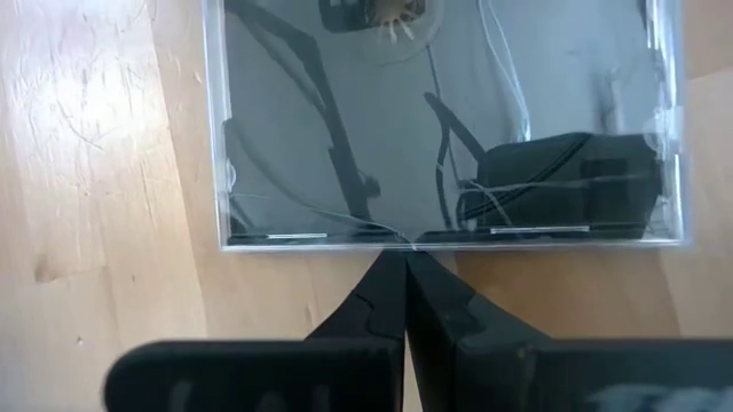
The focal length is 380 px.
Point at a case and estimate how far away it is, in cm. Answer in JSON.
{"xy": [433, 124], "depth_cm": 10.5}
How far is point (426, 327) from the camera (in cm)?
7.6
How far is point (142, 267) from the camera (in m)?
0.141
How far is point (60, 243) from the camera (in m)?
0.156
